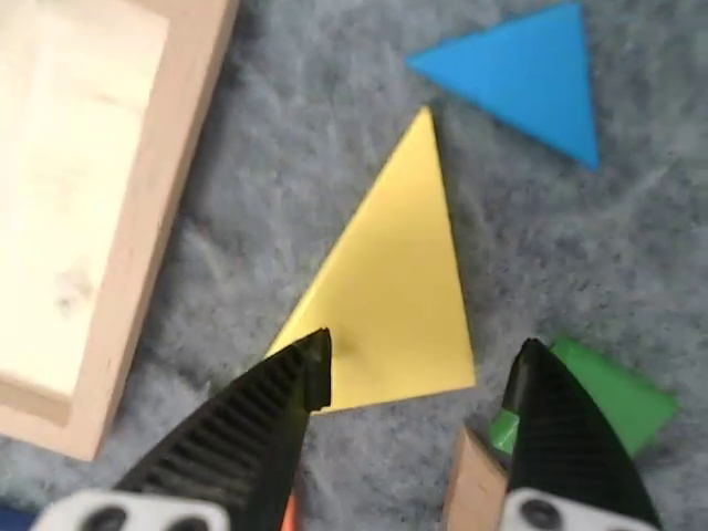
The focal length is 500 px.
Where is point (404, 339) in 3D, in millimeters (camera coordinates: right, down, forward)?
(37, 53, 338)

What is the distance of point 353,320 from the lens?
1.097ft

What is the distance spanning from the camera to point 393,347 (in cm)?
34.1

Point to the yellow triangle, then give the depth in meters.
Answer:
[393, 288], 0.324 meters

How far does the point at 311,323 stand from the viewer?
0.337m

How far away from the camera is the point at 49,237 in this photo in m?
0.329

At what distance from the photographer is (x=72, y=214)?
0.322 meters

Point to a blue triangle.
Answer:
(521, 72)

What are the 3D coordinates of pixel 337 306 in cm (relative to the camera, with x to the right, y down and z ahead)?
(-0.7, 3.1, 33.2)

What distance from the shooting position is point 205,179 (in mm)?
318

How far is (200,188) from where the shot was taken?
320mm

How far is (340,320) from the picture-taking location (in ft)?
1.099
